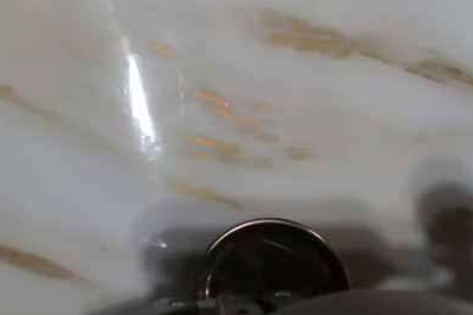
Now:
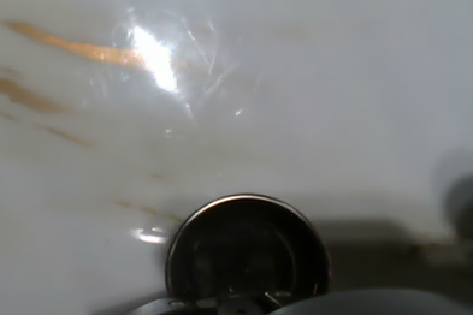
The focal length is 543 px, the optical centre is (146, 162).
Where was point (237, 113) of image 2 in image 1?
out of view
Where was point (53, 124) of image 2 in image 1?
out of view
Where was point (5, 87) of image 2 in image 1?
out of view
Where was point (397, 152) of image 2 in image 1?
out of view
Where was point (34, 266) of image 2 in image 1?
out of view
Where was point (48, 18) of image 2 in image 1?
out of view
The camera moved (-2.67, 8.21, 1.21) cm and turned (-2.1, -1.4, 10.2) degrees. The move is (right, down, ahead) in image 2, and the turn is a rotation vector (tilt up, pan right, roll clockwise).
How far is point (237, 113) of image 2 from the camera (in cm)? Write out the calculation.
Match in image 1: out of view, so can't triangulate
Depth by eye ~ 21.3 cm
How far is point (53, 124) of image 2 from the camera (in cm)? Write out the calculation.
Match in image 1: out of view, so can't triangulate
Depth by eye ~ 21.6 cm
